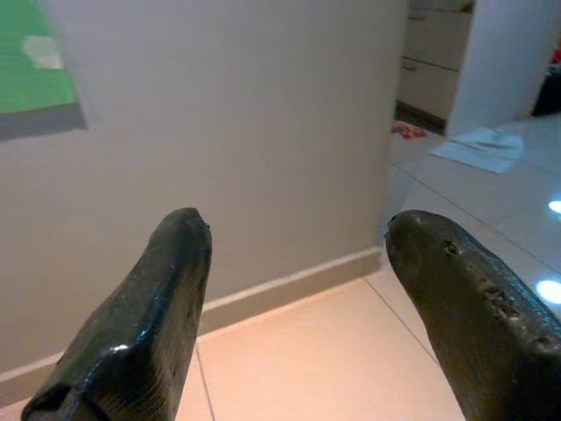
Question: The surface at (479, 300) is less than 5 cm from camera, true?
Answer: No

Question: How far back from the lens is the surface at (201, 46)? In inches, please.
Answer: 23.8 in

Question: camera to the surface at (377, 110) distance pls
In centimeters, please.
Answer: 82.1 cm

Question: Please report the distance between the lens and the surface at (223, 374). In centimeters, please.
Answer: 86.0 cm

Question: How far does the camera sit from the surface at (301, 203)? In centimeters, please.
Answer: 86.6 cm

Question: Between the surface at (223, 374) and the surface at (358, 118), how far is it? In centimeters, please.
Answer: 68.9 cm

